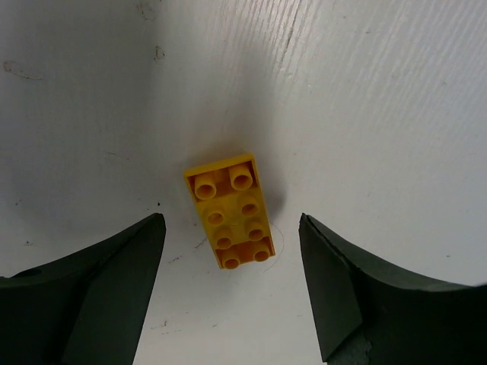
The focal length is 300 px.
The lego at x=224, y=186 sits 2.4 centimetres from the gripper's fingertips.
